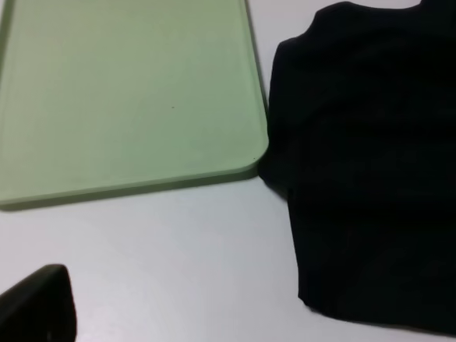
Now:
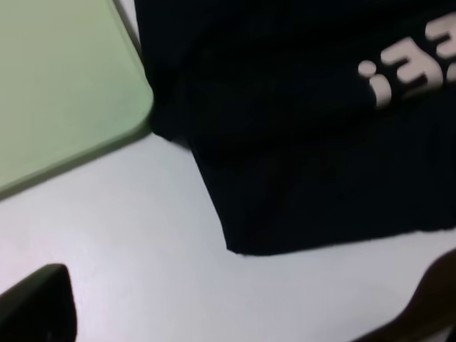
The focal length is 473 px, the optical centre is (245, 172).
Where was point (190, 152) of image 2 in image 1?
[286, 203]
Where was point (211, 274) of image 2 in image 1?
[276, 316]
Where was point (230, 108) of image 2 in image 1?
[333, 171]
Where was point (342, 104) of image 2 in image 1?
[440, 196]
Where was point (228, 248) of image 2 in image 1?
[299, 296]
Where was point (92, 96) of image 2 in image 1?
[215, 134]
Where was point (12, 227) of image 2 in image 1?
[115, 222]
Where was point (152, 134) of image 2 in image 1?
[257, 177]
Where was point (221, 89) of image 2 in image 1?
[329, 155]
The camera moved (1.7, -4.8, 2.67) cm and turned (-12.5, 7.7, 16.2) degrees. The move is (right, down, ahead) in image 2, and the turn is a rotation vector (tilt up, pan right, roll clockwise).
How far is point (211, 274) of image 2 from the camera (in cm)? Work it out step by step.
In image 1: (276, 316)
Lens distortion: small
Without the rotation = (276, 316) rotated by (12.5, -7.7, -16.2) degrees = (236, 205)
Disparity in y = 205 − 274 = -69 px
Pixels from centre = 205 − 172 = 33 px
Depth = (focal length × move down − pixels from centre × move ahead) ÷ disparity = (473 × (-4.8) − 33 × 2.67) ÷ (-69) = (-2270.4 − 88.11) ÷ (-69) = -2358.51 ÷ (-69) = 34.2 cm
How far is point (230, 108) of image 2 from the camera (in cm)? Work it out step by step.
In image 1: (333, 171)
Lens distortion: small
Without the rotation = (333, 171) rotated by (12.5, -7.7, -16.2) degrees = (252, 52)
Disparity in y = 52 − 108 = -56 px
Pixels from centre = 52 − 172 = -120 px
Depth = (focal length × move down − pixels from centre × move ahead) ÷ disparity = (473 × (-4.8) − (-120) × 2.67) ÷ (-56) = (-2270.4 − (-320.4)) ÷ (-56) = -1950 ÷ (-56) = 34.8 cm
